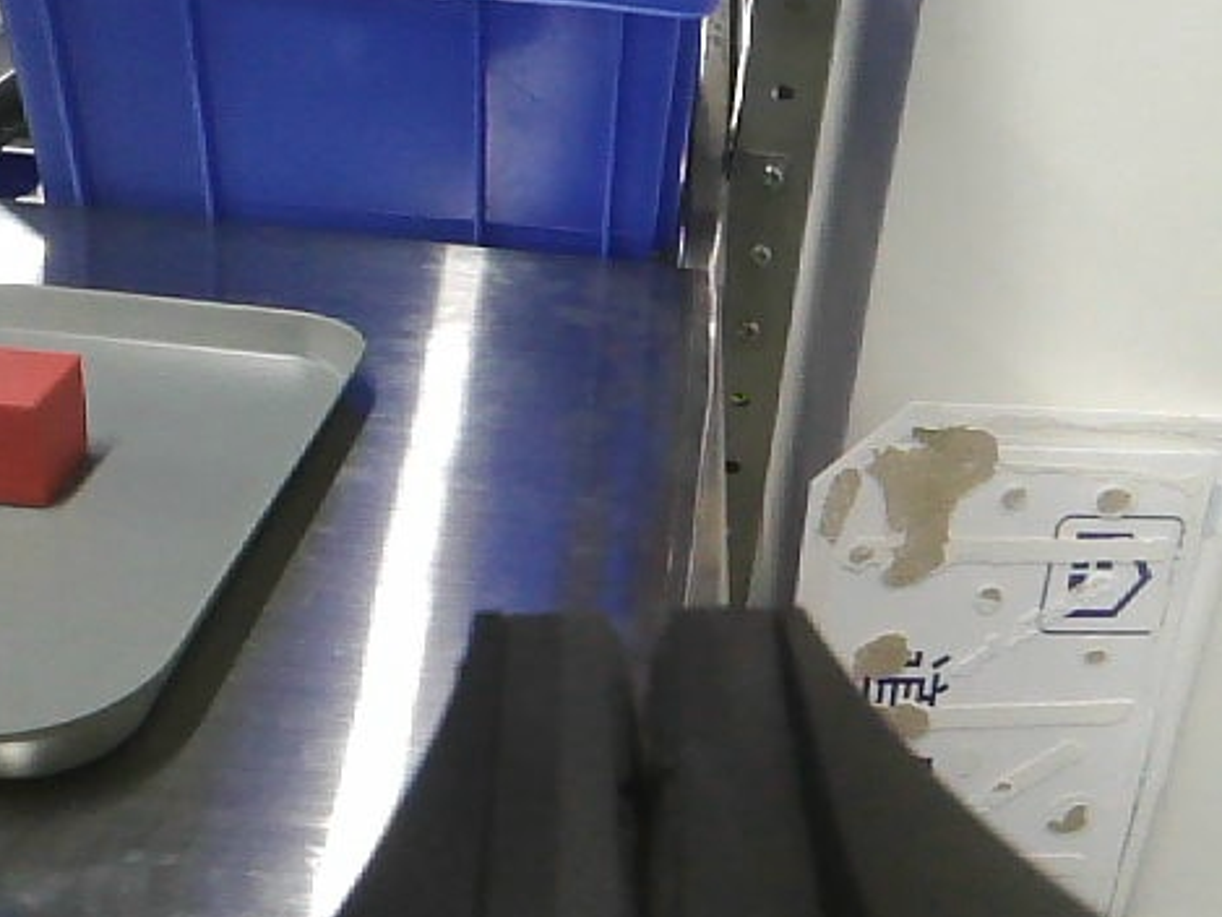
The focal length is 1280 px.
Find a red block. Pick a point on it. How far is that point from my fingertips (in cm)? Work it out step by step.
Where the fingertips would meet: at (644, 668), depth ≈ 12.0 cm
Red block: at (1, 428), depth ≈ 36.3 cm
Forward = object depth - fingertip depth = 36.3 - 12.0 = 24.3 cm
Right of the fingertips ≈ -18.1 cm
Down from the fingertips ≈ -0.8 cm
Total distance = sqrt(forward^2 + right^2 + down^2) = sqrt(24.3^2 + (-18.1)^2 + (-0.8)^2) = 30.3 cm
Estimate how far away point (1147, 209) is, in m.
0.811
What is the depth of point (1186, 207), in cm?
80.9
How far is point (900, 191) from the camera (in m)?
0.812
